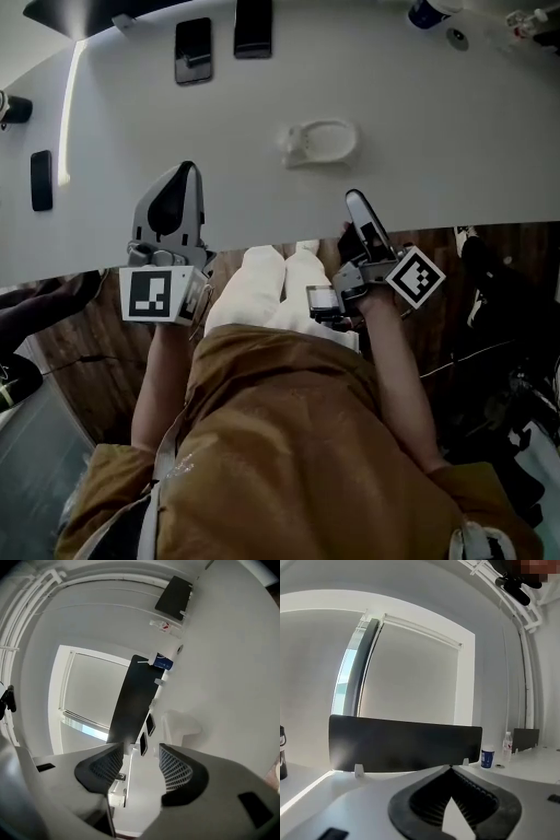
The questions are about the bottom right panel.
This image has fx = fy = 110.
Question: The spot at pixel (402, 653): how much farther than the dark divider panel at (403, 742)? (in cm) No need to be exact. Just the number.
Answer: 32

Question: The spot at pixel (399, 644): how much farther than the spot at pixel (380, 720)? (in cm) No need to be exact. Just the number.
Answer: 34

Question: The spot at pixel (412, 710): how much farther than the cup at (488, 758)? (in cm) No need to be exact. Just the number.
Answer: 29

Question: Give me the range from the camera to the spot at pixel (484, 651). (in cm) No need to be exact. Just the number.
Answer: 84

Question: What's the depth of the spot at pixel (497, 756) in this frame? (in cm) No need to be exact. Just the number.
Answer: 67

